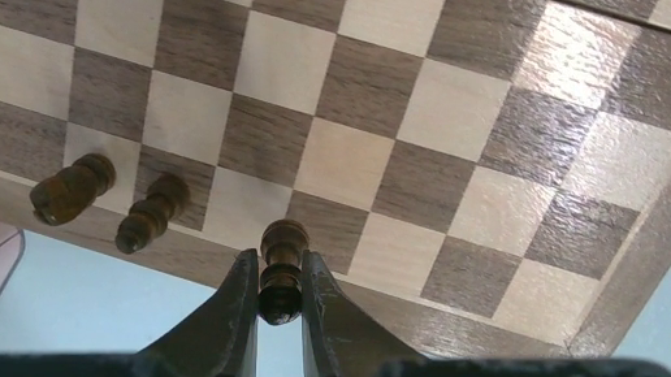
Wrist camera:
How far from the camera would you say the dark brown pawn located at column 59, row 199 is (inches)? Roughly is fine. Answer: It's about 7in away.
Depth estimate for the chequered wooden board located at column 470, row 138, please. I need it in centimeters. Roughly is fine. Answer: Depth: 18cm.
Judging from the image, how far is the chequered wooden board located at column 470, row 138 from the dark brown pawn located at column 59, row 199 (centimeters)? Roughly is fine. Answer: Roughly 14cm in a straight line.
